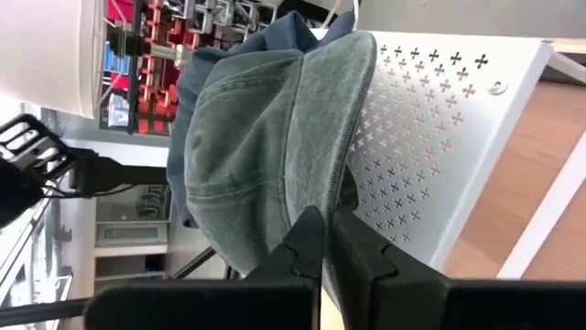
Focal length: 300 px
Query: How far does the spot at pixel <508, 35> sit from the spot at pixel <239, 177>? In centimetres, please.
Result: 29.4 centimetres
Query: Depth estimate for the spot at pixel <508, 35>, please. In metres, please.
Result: 0.279 metres
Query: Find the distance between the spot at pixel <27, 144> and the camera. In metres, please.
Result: 0.259 metres
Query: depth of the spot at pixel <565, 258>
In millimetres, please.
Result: 230 millimetres
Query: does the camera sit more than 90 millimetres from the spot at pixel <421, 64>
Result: yes
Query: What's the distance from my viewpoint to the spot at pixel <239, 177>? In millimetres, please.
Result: 163 millimetres
